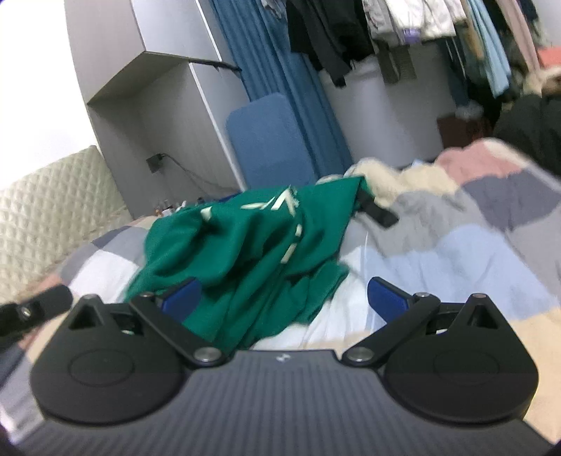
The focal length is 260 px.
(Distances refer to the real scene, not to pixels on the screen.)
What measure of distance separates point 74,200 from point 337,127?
1.928 metres

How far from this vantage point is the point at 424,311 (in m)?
0.073

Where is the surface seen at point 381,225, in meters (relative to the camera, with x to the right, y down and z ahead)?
(0.180, 0.014, 0.456)

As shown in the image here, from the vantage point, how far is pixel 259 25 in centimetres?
171.8

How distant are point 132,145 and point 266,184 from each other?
0.826 metres

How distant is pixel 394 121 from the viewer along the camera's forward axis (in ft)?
6.603

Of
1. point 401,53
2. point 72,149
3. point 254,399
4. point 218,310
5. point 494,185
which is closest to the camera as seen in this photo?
point 254,399

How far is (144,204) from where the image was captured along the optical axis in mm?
1286

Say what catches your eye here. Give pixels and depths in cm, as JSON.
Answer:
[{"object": "green garment", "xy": [245, 246], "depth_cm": 33.9}, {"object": "bed", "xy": [455, 252], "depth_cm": 29.4}]

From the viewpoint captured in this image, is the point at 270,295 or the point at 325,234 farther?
the point at 325,234

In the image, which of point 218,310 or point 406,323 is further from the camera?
point 218,310

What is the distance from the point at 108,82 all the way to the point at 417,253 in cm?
139.2

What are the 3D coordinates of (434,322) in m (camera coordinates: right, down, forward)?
(0.054, 0.037, 0.076)

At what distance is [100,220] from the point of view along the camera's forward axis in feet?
3.083

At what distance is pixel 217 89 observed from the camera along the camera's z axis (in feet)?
4.754

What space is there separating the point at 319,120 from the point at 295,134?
82.7cm

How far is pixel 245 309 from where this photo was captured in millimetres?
330

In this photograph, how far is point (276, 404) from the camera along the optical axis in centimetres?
4.1
